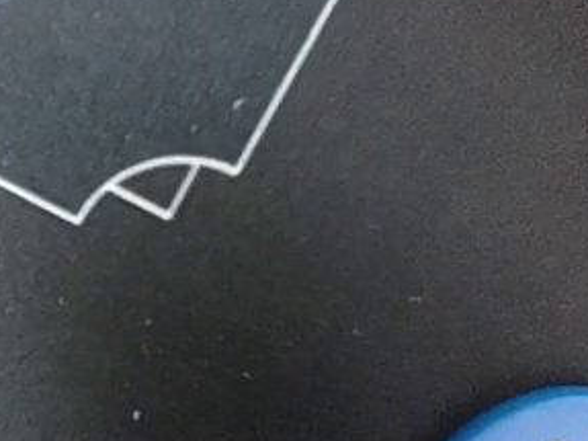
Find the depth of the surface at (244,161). 3.2 in
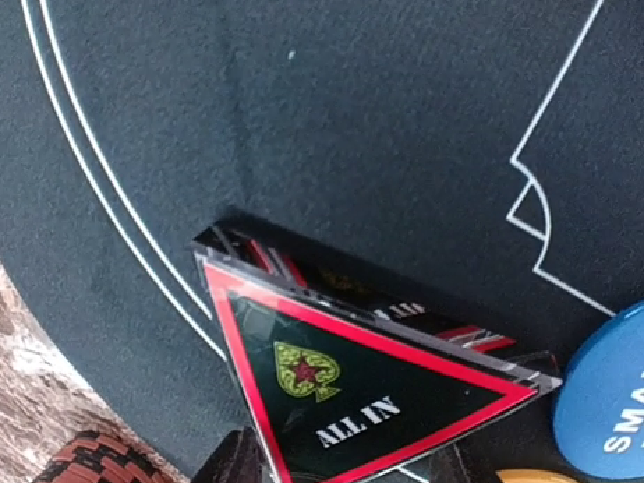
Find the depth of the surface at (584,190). 2.8 in
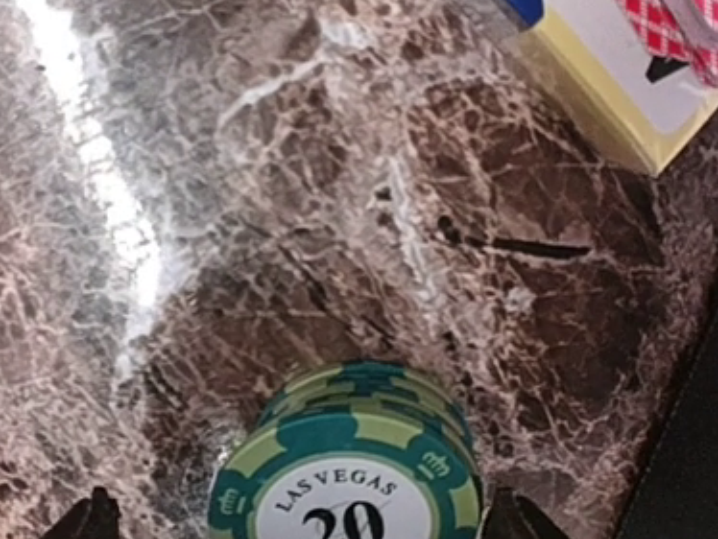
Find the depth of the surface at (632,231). 4.2 in
